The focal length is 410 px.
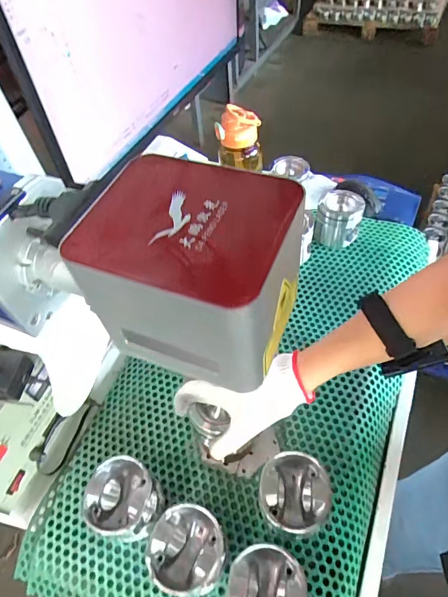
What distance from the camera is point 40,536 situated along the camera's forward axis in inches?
19.53

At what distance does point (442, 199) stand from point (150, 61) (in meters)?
1.12

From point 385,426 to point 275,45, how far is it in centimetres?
259.9

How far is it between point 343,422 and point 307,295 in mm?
222

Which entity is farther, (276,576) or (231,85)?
(231,85)

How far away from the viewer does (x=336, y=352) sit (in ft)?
1.38

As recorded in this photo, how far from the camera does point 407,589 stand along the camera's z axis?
981 millimetres

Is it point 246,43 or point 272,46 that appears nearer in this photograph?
point 246,43

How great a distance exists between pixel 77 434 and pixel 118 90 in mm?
1028

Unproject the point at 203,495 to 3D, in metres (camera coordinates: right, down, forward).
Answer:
(-0.026, 0.244, 0.504)

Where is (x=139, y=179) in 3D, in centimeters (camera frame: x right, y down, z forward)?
(-5.3, -7.6, 25.8)

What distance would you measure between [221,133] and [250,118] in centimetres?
6.2

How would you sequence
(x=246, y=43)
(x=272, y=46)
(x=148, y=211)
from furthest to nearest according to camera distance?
(x=272, y=46), (x=246, y=43), (x=148, y=211)

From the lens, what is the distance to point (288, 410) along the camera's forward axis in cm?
43.4

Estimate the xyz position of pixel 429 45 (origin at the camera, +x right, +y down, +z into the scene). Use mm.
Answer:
(1177, -1452, 2338)

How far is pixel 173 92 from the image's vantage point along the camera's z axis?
46.32 inches

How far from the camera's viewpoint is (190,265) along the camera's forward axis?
0.21 meters

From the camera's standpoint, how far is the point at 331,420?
0.54 metres

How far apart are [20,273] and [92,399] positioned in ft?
1.11

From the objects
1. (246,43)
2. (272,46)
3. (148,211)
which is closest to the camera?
(148,211)

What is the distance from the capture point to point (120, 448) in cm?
54.9

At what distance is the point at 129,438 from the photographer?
0.56 meters

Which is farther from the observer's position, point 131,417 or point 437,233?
point 437,233
